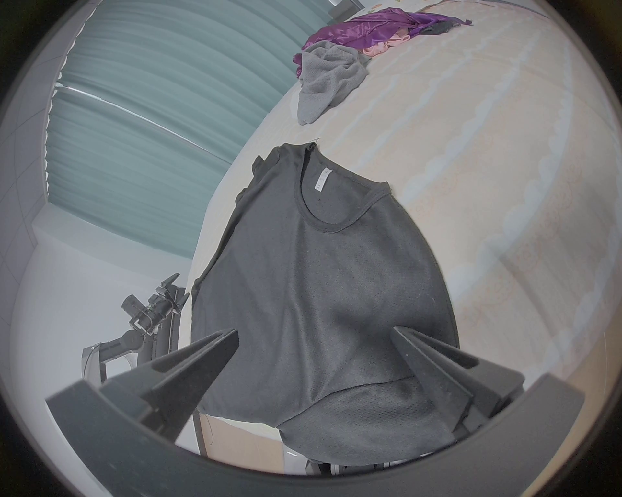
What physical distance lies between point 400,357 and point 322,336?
68 millimetres

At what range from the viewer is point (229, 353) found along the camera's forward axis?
80 mm

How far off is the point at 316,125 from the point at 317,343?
368 mm

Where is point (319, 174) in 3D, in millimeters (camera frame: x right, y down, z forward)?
(13, -101, 217)

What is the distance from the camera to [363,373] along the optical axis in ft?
0.319

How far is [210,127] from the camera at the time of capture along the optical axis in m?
1.132

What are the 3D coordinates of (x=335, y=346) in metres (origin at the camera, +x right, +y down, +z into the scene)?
(0.021, 0.079, 0.124)

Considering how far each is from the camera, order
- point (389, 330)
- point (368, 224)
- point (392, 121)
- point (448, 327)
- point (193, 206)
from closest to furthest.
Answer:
point (448, 327)
point (389, 330)
point (368, 224)
point (392, 121)
point (193, 206)

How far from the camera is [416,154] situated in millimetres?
128

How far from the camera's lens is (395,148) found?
0.147 meters

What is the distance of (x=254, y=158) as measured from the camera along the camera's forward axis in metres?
0.578

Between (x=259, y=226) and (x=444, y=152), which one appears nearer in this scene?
(x=444, y=152)

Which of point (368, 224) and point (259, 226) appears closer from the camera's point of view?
point (368, 224)

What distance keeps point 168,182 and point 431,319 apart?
2.166 m

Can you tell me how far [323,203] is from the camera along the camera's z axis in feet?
0.643

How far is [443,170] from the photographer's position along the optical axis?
10.6 centimetres

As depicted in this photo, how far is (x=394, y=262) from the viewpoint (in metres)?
0.113

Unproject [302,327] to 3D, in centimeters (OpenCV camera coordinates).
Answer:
(-0.8, 7.7, 15.5)

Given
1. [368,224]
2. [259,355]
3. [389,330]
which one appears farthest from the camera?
[259,355]

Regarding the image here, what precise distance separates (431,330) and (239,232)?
380 mm

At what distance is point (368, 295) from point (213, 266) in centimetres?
45.4

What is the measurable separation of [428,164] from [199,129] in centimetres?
175.3

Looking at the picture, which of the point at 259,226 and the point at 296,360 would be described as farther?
the point at 259,226
